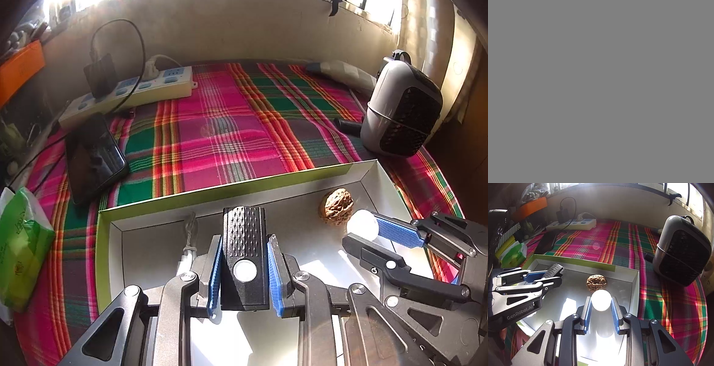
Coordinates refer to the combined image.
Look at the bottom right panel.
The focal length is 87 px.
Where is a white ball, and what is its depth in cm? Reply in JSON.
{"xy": [601, 302], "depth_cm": 11.3}
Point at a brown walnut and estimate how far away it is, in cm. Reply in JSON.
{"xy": [597, 281], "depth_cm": 12.9}
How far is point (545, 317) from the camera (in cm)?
11.7
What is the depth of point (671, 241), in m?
0.095
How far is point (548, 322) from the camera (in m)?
0.063
